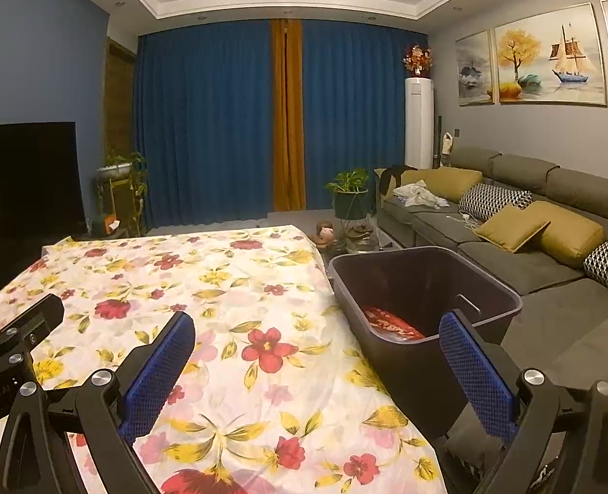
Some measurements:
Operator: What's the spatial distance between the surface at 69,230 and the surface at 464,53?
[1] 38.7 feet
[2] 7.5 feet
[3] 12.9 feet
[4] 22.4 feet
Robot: 3
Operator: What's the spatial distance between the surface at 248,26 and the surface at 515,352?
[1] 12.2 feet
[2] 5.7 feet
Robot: 1
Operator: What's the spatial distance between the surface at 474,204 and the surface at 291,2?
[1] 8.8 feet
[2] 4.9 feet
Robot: 1
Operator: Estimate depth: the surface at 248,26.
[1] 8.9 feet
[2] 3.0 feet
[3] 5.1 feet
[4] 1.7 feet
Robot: 1
